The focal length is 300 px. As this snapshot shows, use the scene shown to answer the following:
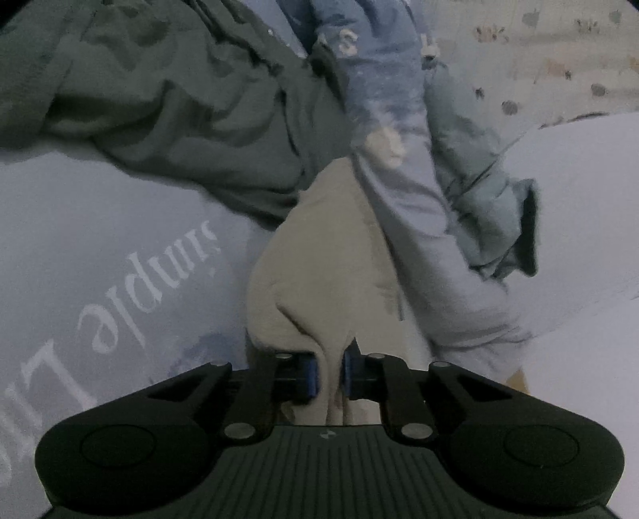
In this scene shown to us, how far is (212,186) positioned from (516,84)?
1.207m

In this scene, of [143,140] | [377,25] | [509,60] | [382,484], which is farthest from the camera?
[509,60]

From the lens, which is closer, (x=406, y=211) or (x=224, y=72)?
(x=224, y=72)

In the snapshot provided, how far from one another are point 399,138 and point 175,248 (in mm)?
473

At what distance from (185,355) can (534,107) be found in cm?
131.2

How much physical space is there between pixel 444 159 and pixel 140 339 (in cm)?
67.1

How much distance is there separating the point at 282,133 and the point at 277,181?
0.079 m

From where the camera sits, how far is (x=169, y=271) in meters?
0.128

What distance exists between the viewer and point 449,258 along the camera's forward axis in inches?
23.65

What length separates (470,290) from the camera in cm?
65.4

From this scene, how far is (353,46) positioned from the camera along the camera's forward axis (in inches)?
16.57

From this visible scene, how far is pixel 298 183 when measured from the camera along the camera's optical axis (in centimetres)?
27.3

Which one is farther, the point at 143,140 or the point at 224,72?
the point at 224,72

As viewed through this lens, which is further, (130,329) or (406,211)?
(406,211)

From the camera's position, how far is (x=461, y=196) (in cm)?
64.5

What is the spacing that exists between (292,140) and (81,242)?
0.801ft

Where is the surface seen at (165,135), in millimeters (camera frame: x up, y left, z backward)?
(72, 84, -127)

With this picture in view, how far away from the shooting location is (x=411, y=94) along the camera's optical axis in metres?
0.475

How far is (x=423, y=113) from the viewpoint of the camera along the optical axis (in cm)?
51.4

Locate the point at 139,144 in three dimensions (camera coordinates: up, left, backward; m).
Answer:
(0.063, 0.091, -0.114)

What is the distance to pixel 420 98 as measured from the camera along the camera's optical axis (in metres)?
0.492

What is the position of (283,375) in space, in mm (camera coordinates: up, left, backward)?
(-33, 14, -94)

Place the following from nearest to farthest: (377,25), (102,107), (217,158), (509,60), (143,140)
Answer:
(102,107) → (143,140) → (217,158) → (377,25) → (509,60)
